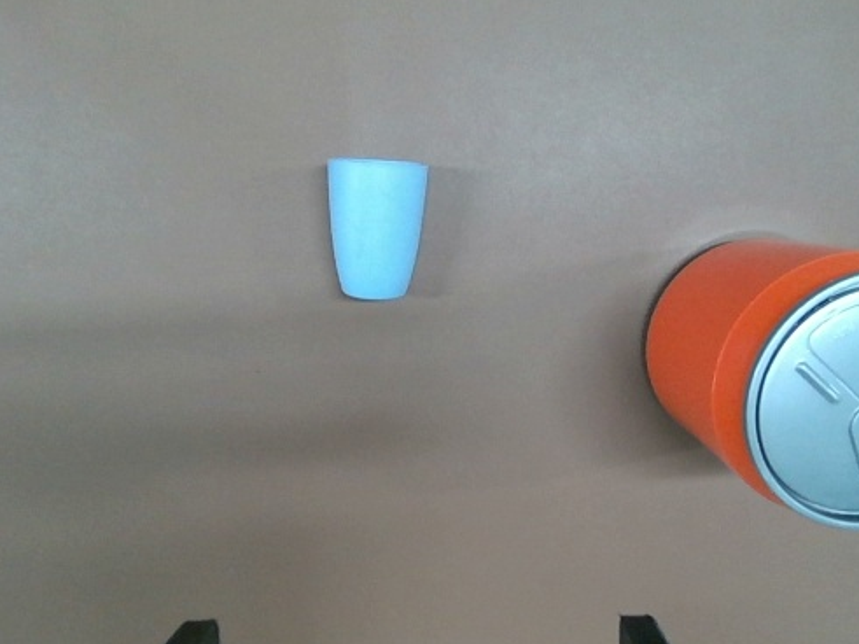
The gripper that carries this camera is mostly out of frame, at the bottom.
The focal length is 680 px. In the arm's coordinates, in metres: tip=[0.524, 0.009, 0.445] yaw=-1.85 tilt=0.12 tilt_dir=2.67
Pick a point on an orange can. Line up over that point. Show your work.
Orange can: pixel (844, 377)
Where the gripper would land: (460, 330)
Offset right in the picture: about 0.233 m
Offset up in the picture: about 0.003 m
Picture right, in the arm's axes = (cos(yaw), sin(yaw)) = (cos(-1.85), sin(-1.85)) = (-0.276, -0.961)
Picture up, in the arm's axes = (-sin(yaw), cos(yaw)) = (0.961, -0.276)
Move = offset right * picture right + offset up * picture up = 0.233 * (-0.276, -0.961) + 0.003 * (0.961, -0.276) = (-0.061, -0.225) m
New position = tip + move = (0.524, 0.009) + (-0.061, -0.225) = (0.463, -0.216) m
Distance to move = sqrt((-0.061)^2 + (-0.225)^2) = 0.233 m
Lined up before the move (within 0.02 m)? 0.233 >= 0.02, so no
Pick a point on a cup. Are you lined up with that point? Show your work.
Cup: pixel (378, 195)
Where the gripper would land: (460, 330)
Offset right in the picture: about -0.060 m
Offset up in the picture: about 0.114 m
Picture right, in the arm's axes = (cos(yaw), sin(yaw)) = (cos(-1.85), sin(-1.85)) = (-0.276, -0.961)
Picture up, in the arm's axes = (-sin(yaw), cos(yaw)) = (0.961, -0.276)
Move = offset right * picture right + offset up * picture up = -0.060 * (-0.276, -0.961) + 0.114 * (0.961, -0.276) = (0.126, 0.026) m
New position = tip + move = (0.524, 0.009) + (0.126, 0.026) = (0.650, 0.035) m
Distance to move = sqrt(0.126^2 + 0.026^2) = 0.129 m
Lined up (within 0.02 m)? 0.129 >= 0.02, so no
